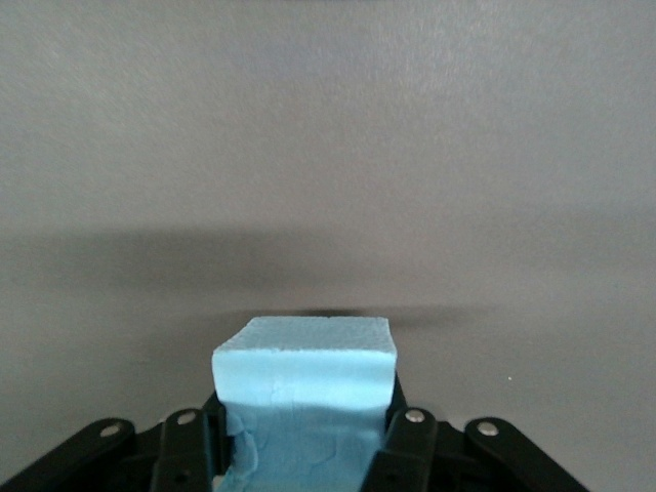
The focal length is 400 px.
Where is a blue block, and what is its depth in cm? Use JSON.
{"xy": [303, 383], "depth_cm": 11.6}
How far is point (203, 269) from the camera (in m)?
0.198
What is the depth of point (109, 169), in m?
0.185
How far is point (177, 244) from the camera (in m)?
0.194
